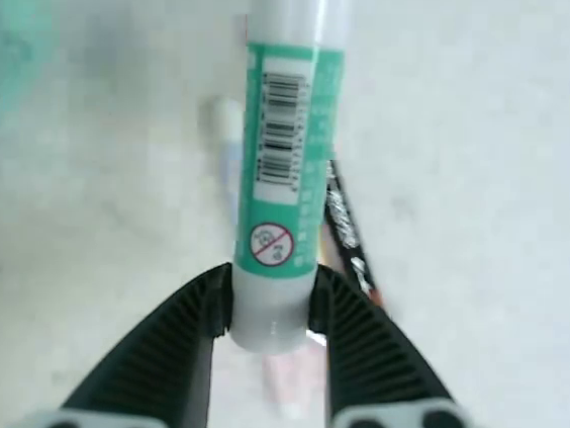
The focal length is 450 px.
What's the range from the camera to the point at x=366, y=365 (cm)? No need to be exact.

9

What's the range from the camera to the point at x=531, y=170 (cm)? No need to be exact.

18

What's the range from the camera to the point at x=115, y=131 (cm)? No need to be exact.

16

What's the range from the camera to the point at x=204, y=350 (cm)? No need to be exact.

10

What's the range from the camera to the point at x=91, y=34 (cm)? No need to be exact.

16

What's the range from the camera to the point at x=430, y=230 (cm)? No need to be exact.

18

